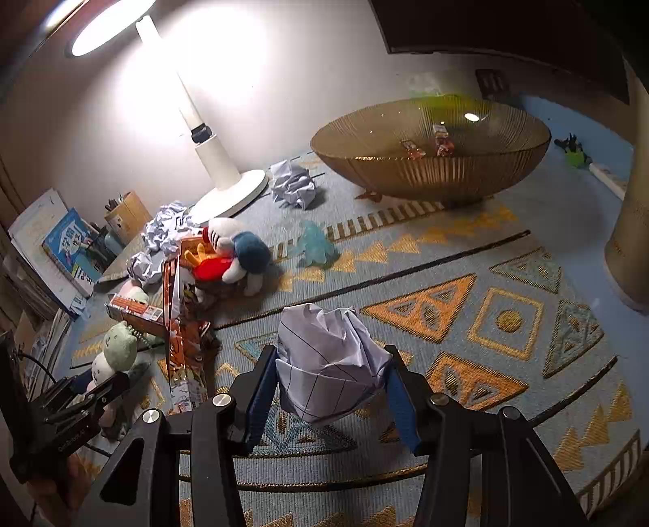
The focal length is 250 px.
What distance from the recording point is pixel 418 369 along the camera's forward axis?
132mm

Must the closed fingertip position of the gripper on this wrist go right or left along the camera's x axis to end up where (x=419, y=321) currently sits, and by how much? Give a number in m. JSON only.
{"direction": "right", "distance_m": 0.058}

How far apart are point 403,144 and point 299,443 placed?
363 mm

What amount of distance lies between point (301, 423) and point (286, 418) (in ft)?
0.04

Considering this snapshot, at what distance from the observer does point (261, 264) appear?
207 mm

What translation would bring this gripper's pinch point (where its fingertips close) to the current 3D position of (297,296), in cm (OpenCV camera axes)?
(-2.5, -2.9, 7.1)

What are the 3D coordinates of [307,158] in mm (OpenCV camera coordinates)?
(-37, -234, 413)

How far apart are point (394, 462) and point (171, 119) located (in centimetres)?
59.5

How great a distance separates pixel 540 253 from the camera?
5.79 inches

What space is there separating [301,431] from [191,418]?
0.08 metres

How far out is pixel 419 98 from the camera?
30.1 cm

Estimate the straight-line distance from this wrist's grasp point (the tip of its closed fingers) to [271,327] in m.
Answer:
0.07

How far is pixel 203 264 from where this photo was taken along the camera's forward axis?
201 millimetres

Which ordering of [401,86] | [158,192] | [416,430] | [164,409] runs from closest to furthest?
1. [416,430]
2. [164,409]
3. [401,86]
4. [158,192]

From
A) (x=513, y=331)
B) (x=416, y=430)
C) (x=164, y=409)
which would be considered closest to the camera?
(x=416, y=430)

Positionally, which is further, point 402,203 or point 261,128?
point 261,128

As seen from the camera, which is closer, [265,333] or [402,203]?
[265,333]

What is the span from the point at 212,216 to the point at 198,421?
344mm

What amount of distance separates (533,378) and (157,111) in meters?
0.65

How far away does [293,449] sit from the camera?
122mm

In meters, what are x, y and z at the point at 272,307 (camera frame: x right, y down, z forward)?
(-0.044, 0.017, 0.200)

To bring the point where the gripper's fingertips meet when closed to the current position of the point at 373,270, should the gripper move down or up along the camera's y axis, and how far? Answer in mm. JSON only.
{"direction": "up", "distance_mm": 49}

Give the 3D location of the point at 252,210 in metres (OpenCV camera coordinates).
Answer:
(-0.107, -0.110, 0.339)

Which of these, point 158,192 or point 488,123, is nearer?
point 488,123

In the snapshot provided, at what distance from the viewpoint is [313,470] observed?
0.11 m

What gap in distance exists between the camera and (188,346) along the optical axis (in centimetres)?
15.7

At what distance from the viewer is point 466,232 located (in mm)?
187
